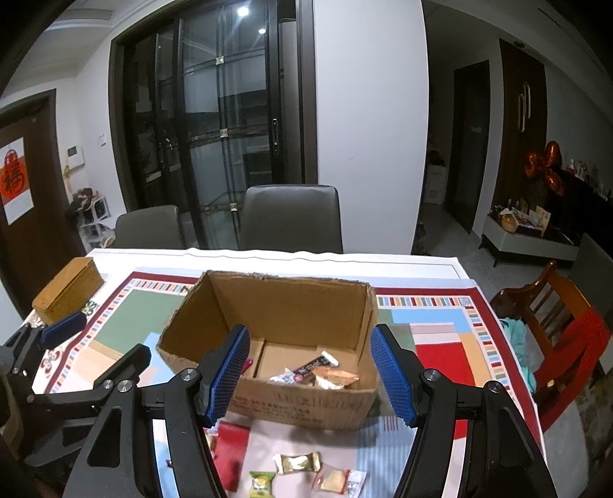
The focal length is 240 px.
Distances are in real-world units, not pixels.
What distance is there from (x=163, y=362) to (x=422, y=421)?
1.429 ft

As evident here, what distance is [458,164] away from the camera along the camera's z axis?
8.310ft

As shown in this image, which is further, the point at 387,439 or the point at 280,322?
the point at 280,322

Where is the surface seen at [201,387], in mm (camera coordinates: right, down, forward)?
(-39, 45, 71)

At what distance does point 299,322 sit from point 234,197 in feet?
4.455

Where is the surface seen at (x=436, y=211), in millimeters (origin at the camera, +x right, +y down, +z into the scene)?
(1760, -735, 2898)

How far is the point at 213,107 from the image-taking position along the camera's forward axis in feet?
3.749

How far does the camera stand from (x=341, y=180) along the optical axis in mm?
1228

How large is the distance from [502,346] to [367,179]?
1.077 m

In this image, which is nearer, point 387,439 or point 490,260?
point 387,439

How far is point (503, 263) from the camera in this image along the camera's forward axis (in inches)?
71.29

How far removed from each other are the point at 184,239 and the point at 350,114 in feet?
3.206

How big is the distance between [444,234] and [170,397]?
2769mm

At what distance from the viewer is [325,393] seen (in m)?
0.179

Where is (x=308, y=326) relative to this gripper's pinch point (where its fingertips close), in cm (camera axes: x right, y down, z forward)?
(-0.2, 5.6, 21.7)

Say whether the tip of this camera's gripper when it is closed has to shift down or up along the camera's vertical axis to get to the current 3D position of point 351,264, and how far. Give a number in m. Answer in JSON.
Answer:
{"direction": "up", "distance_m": 0.036}

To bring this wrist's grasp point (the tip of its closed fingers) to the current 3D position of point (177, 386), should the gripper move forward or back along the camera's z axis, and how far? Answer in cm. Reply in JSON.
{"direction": "back", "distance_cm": 6.3}

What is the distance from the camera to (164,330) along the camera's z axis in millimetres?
224

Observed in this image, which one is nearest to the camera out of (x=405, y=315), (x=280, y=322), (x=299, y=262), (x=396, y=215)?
(x=280, y=322)

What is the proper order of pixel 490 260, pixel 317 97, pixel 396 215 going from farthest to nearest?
pixel 490 260, pixel 396 215, pixel 317 97

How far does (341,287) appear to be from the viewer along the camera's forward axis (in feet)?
0.967

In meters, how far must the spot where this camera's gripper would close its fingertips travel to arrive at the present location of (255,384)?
0.105

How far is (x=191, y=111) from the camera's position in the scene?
3.788ft

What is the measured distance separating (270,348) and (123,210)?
1.965 metres

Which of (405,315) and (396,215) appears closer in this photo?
(405,315)

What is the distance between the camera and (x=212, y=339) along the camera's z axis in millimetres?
332

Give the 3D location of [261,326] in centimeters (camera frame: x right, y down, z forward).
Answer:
(-7.7, 9.9, 36.3)
